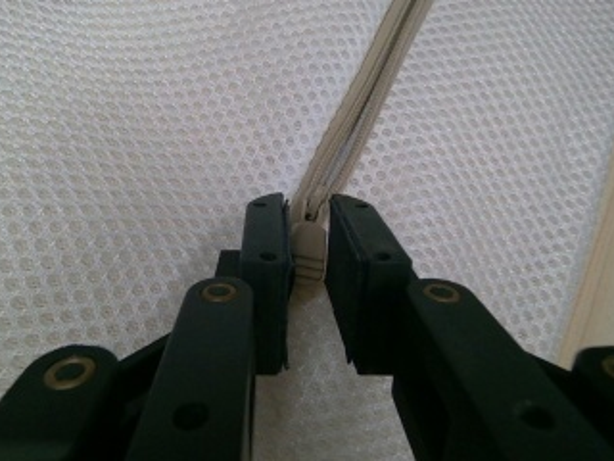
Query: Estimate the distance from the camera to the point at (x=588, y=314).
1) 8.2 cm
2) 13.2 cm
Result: 2)
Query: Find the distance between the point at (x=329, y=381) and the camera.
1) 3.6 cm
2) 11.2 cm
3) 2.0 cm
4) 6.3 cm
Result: 2)
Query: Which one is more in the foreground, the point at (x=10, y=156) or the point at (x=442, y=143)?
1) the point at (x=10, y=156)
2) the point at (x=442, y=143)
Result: 1)
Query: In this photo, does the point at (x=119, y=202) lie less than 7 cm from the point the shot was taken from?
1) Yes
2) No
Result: 2)
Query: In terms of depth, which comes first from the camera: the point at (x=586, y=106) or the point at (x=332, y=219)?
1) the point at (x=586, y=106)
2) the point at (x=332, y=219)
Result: 2)
